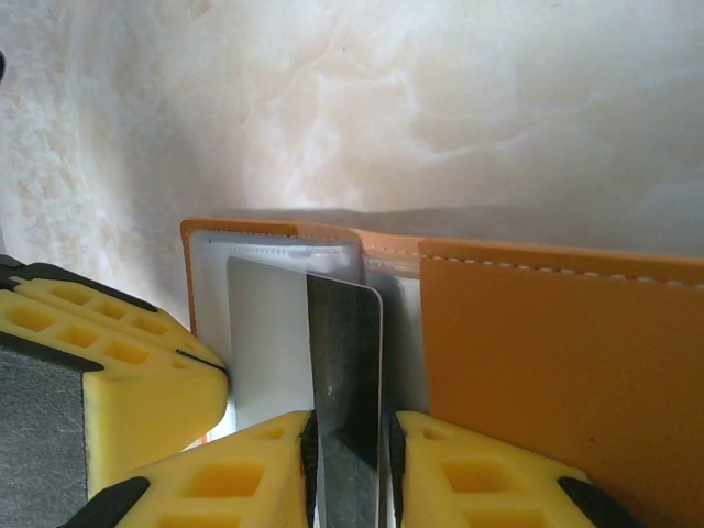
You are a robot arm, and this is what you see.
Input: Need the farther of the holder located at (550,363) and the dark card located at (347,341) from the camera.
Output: dark card
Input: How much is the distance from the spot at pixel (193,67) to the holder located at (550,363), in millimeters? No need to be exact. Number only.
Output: 131
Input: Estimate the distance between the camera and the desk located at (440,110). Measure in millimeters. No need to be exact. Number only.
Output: 78
